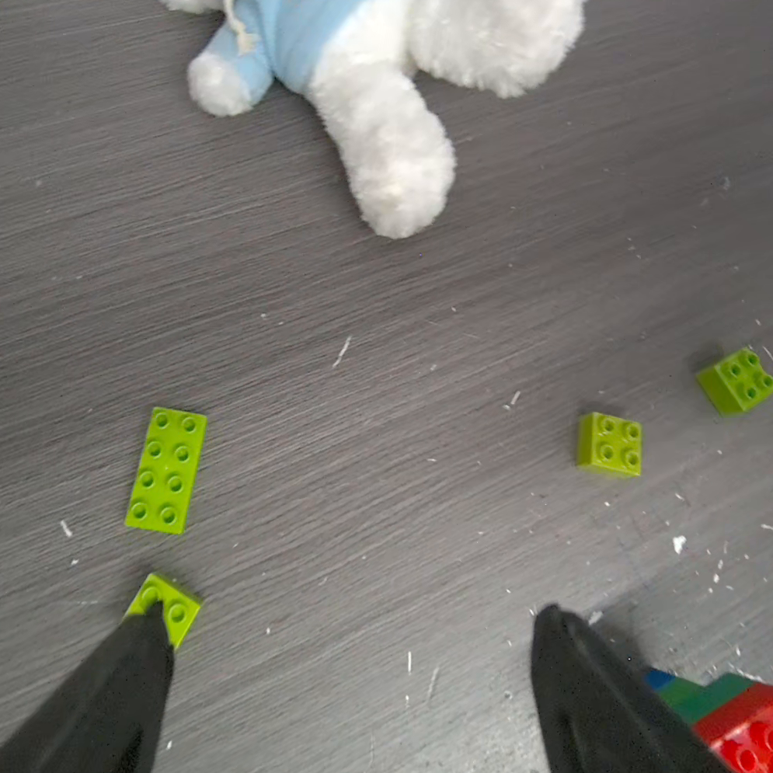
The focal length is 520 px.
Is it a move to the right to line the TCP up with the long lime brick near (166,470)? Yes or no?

no

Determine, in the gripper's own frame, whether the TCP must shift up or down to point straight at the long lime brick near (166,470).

down

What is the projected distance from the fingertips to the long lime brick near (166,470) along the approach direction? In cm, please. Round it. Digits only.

17

